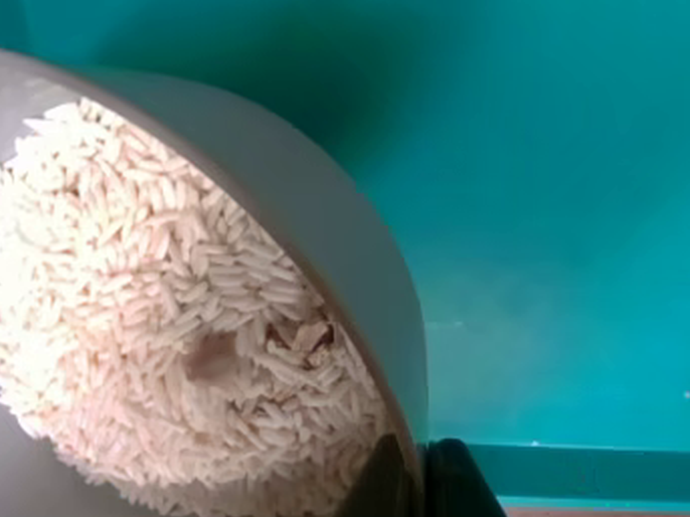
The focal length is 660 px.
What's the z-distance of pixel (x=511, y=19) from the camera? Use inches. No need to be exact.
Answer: Approx. 7 in
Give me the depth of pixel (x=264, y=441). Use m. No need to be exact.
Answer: Approx. 0.14 m
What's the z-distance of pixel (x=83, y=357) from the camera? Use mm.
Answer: Approx. 142 mm
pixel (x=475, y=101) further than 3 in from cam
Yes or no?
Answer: Yes
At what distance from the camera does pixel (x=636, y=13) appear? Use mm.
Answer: Approx. 166 mm
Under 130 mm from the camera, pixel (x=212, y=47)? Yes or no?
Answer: No
